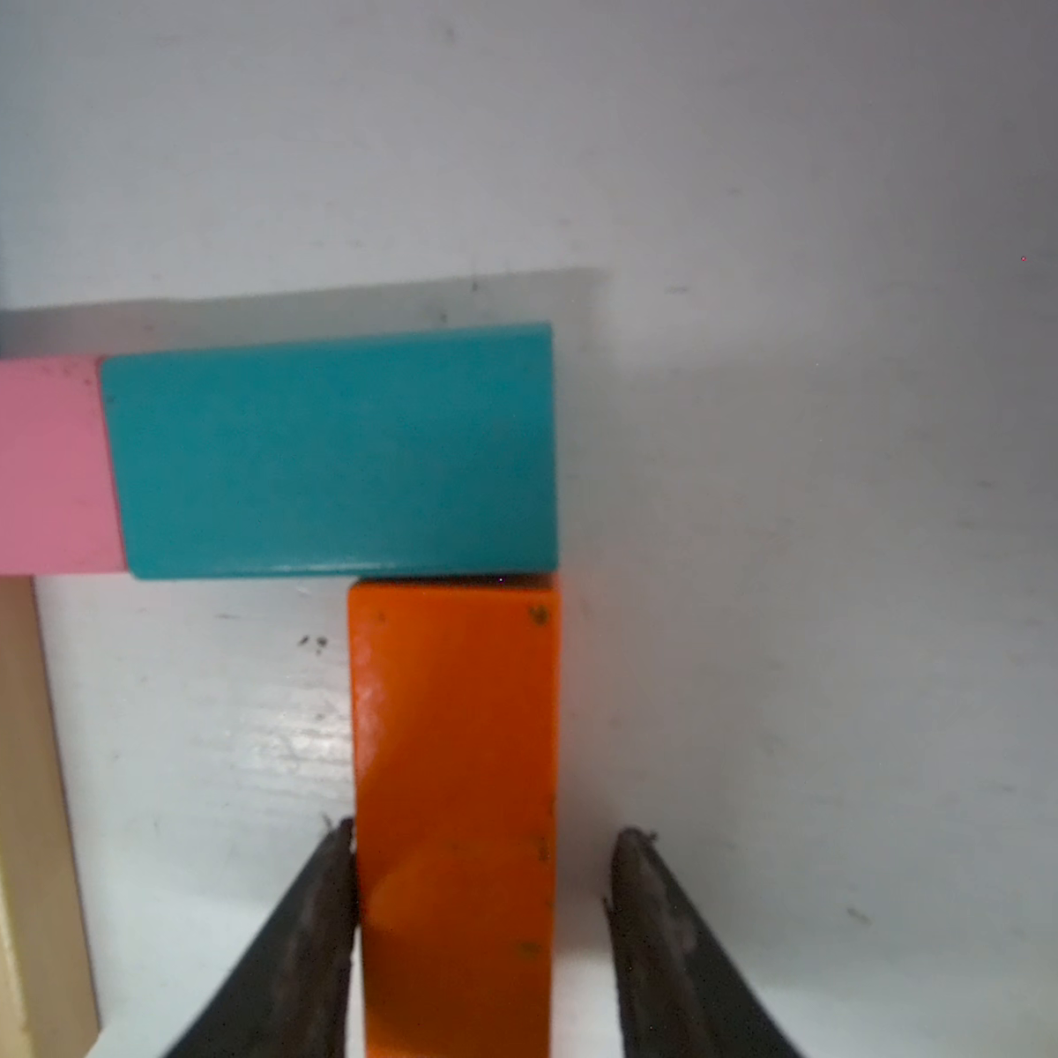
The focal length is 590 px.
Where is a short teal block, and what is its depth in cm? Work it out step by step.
Pixel: (363, 453)
Endpoints: (114, 464), (553, 448)
Span in pixels = √((553 − 114)² + (464 − 448)²) = 439 px
True span ≈ 5.9 cm
Distance = focal length × true span / span in pixels = 590 × 5.9 / 439 = 7.9 cm
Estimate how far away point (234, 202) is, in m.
0.085
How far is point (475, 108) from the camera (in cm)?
8.0
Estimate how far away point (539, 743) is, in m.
0.082
